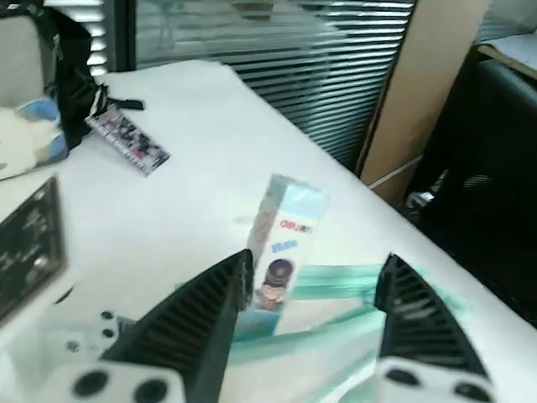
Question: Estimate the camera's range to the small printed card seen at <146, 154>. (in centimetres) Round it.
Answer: 47

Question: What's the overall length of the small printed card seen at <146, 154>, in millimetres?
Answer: 96

